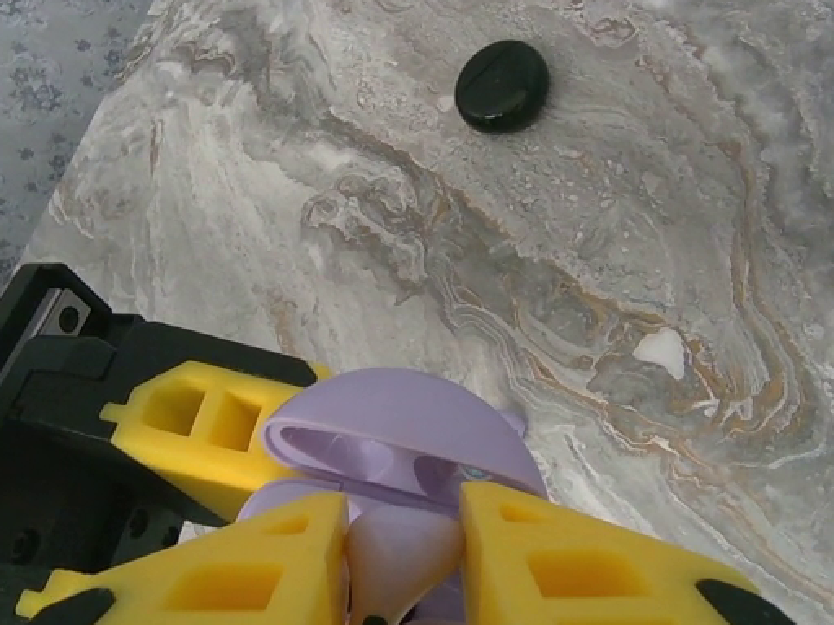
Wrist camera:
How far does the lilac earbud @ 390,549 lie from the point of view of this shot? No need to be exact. 0.08 m
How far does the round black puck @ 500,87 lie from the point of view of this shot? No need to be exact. 0.32 m
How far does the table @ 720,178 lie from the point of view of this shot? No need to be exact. 0.27 m
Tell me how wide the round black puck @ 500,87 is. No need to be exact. 0.05 m
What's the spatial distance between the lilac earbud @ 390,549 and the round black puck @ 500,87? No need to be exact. 0.27 m
